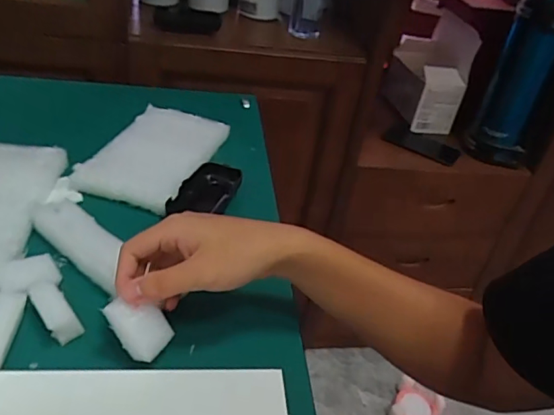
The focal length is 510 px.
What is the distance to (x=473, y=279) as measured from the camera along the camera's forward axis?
1.28 m

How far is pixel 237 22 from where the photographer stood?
3.239 ft

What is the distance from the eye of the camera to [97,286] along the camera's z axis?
18.36 inches

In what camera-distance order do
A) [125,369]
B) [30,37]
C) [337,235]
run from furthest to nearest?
[337,235], [30,37], [125,369]

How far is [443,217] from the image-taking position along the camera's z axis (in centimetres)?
117.2

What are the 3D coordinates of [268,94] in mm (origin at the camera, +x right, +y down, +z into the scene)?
(-16, -200, 915)

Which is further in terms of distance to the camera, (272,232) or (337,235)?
(337,235)

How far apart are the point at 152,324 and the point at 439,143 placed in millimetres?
937

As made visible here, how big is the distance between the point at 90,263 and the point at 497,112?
0.89 metres

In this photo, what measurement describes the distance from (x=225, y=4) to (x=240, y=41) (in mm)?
396

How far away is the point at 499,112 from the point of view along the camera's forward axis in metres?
1.06

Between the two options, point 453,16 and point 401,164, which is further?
point 453,16

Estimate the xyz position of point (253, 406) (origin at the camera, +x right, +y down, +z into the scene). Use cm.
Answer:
(-1.7, 14.8, 38.1)

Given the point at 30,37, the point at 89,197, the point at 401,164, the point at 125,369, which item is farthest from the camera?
the point at 401,164

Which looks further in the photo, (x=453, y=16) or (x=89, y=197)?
(x=453, y=16)

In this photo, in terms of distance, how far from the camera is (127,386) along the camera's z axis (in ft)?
1.24

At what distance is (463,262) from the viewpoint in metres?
1.25

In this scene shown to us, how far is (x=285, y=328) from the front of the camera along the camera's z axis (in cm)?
44.6

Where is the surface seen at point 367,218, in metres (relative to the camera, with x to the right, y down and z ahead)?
(0.206, 0.025, 1.173)

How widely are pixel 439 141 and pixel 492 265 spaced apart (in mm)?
343

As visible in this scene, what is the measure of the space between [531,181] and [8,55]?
3.458 feet

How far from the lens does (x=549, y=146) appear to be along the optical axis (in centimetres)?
107.1

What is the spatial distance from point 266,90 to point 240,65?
0.07 m
